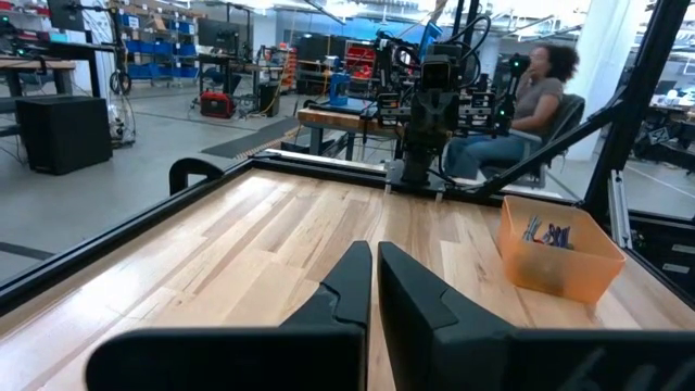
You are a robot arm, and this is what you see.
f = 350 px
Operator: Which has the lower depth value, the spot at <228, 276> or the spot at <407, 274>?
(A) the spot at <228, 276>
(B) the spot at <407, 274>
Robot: (B) the spot at <407, 274>
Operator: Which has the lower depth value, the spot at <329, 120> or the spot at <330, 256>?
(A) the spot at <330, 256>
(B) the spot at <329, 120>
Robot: (A) the spot at <330, 256>
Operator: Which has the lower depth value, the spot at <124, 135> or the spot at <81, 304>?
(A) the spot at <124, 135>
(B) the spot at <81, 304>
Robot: (B) the spot at <81, 304>
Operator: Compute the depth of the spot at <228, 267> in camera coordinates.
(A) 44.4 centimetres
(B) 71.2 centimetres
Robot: (A) 44.4 centimetres
